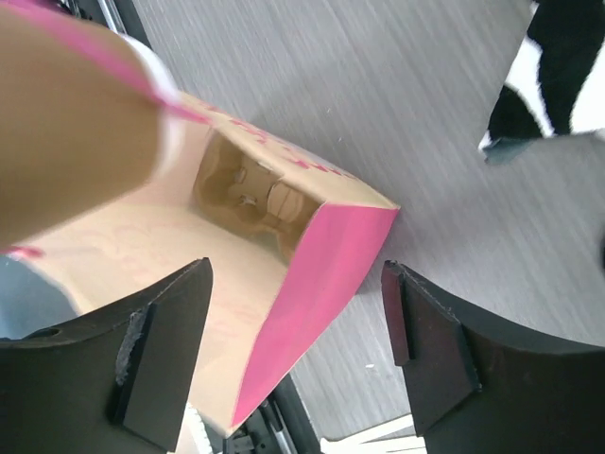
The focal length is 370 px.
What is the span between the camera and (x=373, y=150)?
0.39m

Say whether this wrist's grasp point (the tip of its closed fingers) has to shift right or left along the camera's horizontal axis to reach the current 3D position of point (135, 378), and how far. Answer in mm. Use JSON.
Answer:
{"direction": "left", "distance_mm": 36}

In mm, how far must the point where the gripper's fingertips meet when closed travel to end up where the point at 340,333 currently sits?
290

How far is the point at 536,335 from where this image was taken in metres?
0.08

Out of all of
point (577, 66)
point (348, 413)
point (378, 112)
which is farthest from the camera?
point (348, 413)

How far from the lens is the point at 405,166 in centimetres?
38.4

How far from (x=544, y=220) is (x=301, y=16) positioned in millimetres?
333

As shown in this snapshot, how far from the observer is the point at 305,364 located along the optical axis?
434 mm

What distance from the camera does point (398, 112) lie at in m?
0.38

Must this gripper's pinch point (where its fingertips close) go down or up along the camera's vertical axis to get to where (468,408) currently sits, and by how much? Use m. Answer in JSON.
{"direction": "down", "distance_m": 0.020}

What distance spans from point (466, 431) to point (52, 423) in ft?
0.26

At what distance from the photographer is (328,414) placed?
1.401 ft

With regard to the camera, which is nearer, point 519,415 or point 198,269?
point 519,415

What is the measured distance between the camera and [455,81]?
36.3 cm

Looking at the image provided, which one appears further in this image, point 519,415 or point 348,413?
point 348,413

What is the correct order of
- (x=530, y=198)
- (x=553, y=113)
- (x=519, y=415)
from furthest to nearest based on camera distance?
(x=530, y=198)
(x=553, y=113)
(x=519, y=415)

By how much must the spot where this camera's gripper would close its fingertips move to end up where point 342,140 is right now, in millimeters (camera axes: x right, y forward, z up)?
(45, 256, 112)

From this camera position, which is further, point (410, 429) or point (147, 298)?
point (410, 429)

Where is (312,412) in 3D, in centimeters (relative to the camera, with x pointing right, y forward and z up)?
(1.0, 43.4, -21.9)

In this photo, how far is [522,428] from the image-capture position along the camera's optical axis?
0.06 metres

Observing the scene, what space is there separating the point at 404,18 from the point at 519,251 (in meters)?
0.26

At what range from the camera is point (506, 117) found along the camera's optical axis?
1.077ft

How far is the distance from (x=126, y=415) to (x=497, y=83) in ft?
1.29

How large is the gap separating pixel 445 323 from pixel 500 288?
31.7 centimetres

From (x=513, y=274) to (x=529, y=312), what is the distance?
39mm

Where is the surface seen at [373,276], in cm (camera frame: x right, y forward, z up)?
(7.6, 40.1, -5.4)

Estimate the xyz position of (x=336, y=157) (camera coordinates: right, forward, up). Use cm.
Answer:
(3.5, 40.9, 7.6)
